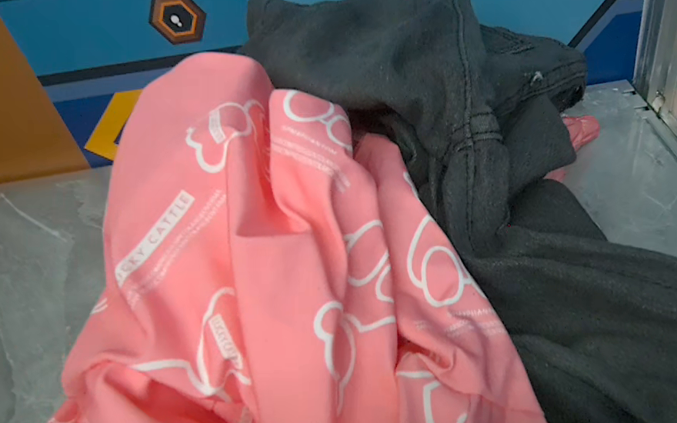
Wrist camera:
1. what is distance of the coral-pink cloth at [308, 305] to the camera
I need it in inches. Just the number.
6.9
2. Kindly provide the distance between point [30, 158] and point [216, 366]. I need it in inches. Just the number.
19.1
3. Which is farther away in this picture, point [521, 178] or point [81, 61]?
point [81, 61]
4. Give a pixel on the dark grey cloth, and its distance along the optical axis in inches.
[611, 305], 7.6 inches
